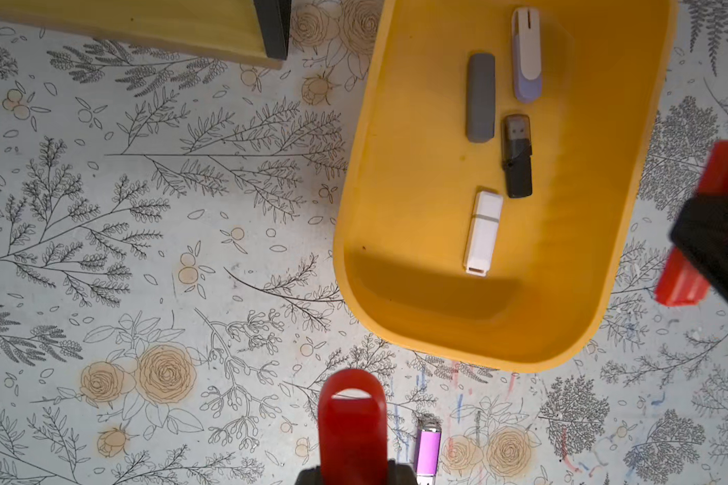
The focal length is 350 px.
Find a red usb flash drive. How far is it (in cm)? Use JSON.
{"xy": [352, 420], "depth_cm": 8.2}
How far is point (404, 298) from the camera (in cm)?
24.9
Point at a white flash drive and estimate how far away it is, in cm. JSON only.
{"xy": [486, 214], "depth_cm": 24.5}
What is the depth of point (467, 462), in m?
0.268
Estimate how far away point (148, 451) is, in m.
0.237
